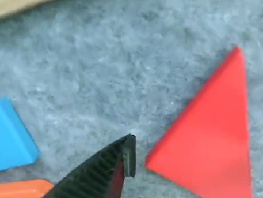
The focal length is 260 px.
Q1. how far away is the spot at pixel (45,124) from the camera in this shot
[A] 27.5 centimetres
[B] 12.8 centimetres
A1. [B]

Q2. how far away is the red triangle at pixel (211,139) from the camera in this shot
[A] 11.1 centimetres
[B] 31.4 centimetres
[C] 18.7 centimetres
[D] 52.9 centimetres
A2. [A]

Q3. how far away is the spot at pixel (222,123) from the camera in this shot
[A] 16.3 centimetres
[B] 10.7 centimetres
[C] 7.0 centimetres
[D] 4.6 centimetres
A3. [B]

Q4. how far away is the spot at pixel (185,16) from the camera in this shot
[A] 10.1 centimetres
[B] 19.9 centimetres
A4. [A]

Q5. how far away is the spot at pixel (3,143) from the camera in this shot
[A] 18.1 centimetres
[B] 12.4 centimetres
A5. [B]

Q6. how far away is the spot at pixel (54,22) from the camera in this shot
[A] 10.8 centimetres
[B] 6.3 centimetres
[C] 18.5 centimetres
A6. [A]

